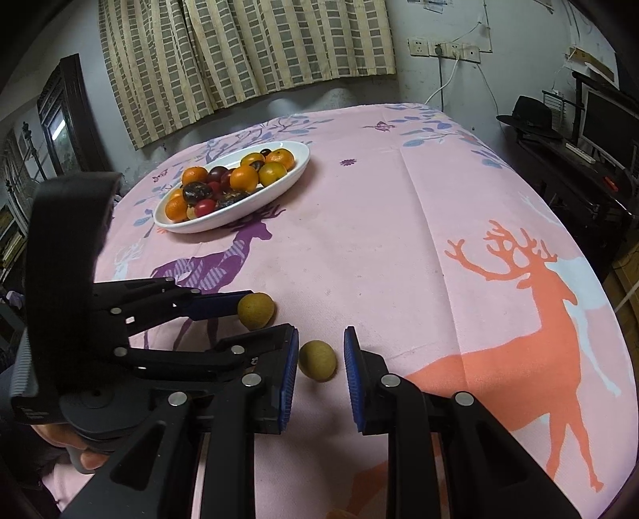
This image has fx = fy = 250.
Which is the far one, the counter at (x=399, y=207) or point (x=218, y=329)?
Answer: The counter at (x=399, y=207)
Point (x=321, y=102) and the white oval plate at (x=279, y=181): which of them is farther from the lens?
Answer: Point (x=321, y=102)
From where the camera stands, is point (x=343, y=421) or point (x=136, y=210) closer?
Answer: Point (x=343, y=421)
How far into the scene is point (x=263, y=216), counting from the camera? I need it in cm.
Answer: 27.8 cm
